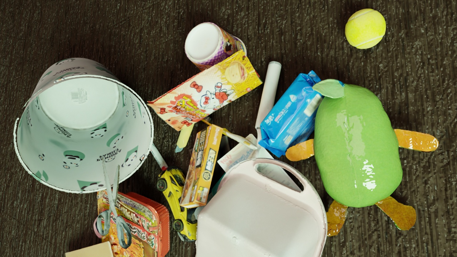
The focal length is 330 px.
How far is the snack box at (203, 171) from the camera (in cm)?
62.5
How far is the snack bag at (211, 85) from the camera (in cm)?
64.2
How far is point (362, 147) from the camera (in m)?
0.474
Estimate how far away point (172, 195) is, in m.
0.640
